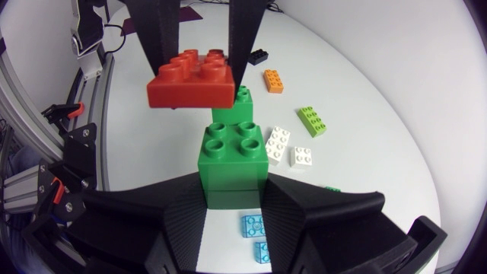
How wide is the green base brick seen at (232,160), for grasping purposes? A rough figure will do.
around 3 centimetres
If I'm looking through this camera, how far away is the green base brick seen at (232,160)? A rough figure will do.
around 8 centimetres
